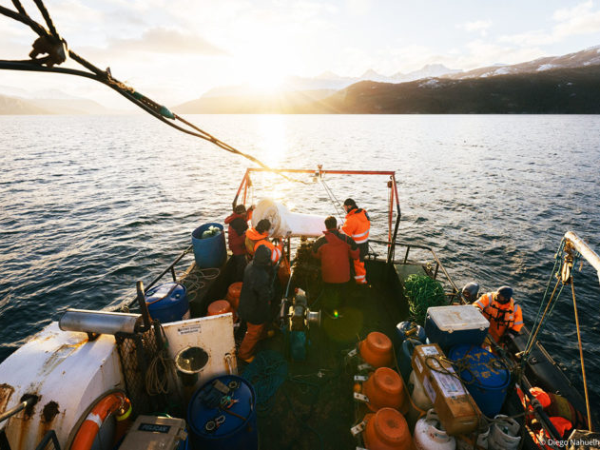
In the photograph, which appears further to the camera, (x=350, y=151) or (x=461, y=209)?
(x=350, y=151)

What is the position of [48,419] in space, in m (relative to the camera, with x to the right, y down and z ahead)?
(-2.75, 2.13, 3.24)

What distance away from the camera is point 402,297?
7.97 meters

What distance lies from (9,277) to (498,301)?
21.4 metres

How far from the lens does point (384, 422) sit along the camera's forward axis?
4.30 metres

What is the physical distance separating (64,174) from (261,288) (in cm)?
4095

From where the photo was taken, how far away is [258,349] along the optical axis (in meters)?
6.80

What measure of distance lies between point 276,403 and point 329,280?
9.71 ft

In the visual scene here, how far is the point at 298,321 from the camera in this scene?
20.2 feet

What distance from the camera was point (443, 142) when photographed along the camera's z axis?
65.8 meters

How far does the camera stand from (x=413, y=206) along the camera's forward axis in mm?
26072

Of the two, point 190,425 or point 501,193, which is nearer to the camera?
point 190,425

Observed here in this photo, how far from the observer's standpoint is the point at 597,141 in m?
60.5

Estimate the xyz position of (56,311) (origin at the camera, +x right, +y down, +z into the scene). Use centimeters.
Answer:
(-1088, 388, 1322)

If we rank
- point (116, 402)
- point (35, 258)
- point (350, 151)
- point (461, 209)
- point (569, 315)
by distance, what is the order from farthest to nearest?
point (350, 151) → point (461, 209) → point (35, 258) → point (569, 315) → point (116, 402)

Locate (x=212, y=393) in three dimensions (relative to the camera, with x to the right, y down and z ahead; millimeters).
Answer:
(-1247, 2405, 4201)

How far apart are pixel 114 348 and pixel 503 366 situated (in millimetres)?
5858

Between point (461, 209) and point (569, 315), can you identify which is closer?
point (569, 315)

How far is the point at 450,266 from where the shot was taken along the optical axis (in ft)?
55.2

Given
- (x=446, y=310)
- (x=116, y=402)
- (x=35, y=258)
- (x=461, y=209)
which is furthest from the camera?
(x=461, y=209)

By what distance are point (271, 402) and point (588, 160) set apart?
189ft

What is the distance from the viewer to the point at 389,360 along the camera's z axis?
5.74m

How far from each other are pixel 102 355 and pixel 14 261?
18511mm
